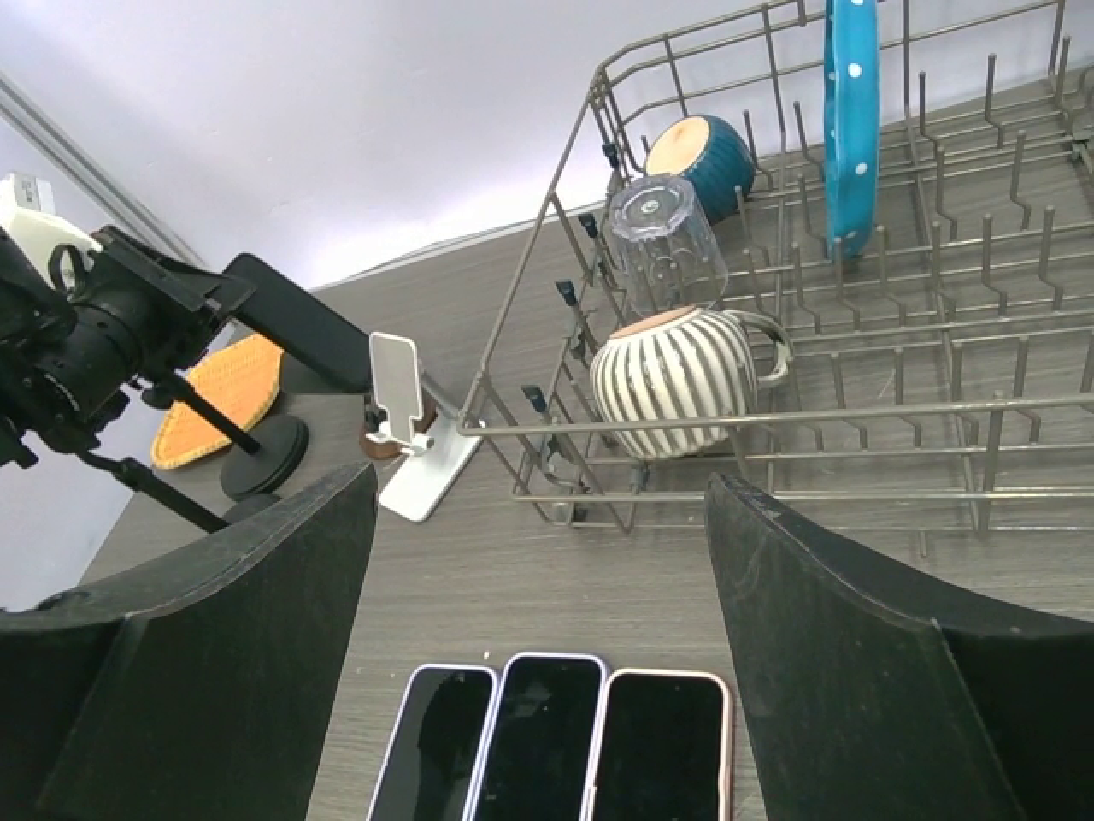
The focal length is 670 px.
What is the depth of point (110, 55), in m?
0.764
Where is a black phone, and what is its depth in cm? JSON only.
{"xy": [438, 736], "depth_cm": 43.5}
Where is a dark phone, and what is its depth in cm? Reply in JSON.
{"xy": [662, 734], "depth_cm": 37.4}
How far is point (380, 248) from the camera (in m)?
0.927
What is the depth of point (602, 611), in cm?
45.1
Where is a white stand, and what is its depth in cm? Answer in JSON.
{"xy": [438, 452], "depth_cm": 61.3}
